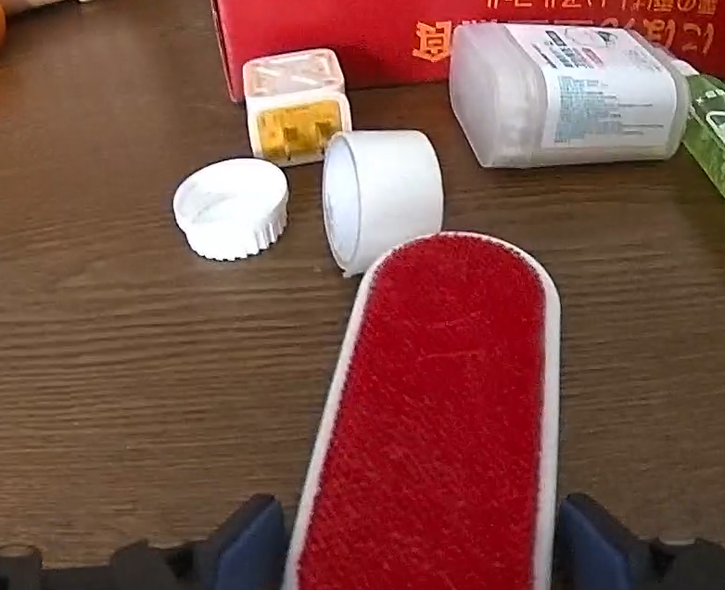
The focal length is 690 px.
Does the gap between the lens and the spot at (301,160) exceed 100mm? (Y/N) Y
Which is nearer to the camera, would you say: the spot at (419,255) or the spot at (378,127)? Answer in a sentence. From the camera's viewpoint, the closer of the spot at (419,255) and the spot at (378,127) is the spot at (419,255).
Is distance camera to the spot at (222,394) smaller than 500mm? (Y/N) Y
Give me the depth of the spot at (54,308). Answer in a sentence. The distance between the lens and the spot at (54,308) is 232mm.
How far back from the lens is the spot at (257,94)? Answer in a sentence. The distance between the lens and the spot at (257,94) is 260mm.
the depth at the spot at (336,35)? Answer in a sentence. In this image, the depth of the spot at (336,35) is roughly 298mm.
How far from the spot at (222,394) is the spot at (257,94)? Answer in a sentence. As the crow flies, the spot at (257,94) to the spot at (222,394) is 123mm.
